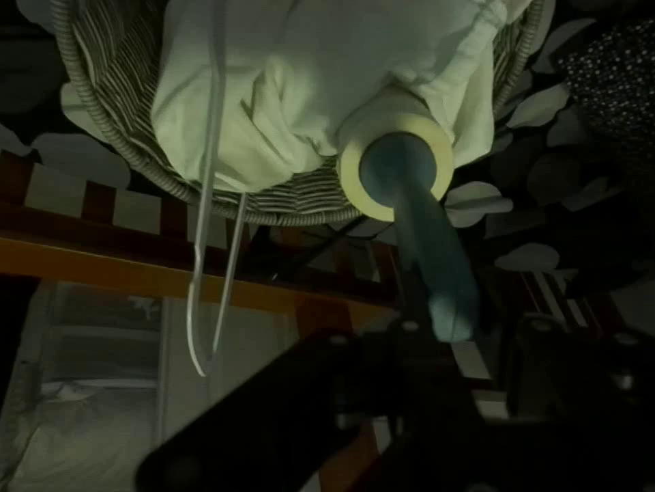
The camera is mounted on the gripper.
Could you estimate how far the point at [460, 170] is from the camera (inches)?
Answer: 29.4 inches
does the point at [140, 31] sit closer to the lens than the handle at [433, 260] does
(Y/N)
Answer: N
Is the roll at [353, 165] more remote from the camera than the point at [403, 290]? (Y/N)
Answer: Y
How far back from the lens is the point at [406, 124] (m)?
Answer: 0.226 meters
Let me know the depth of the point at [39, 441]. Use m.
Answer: 1.528 meters
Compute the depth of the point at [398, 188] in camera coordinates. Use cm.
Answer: 20.8 centimeters
